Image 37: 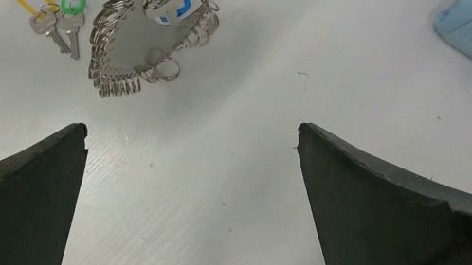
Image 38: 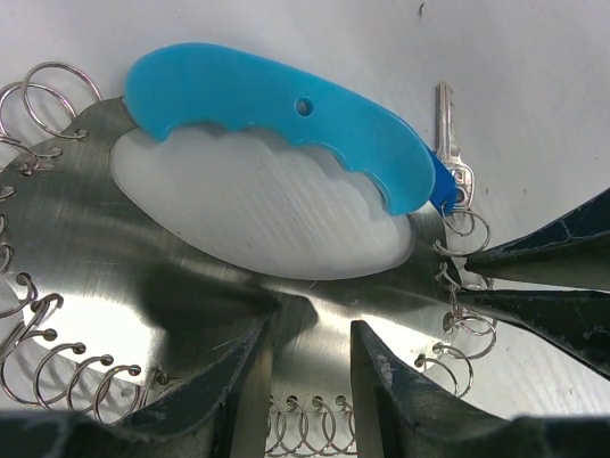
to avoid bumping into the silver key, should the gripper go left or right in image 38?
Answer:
left
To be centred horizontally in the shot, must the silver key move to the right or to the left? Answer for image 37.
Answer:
right
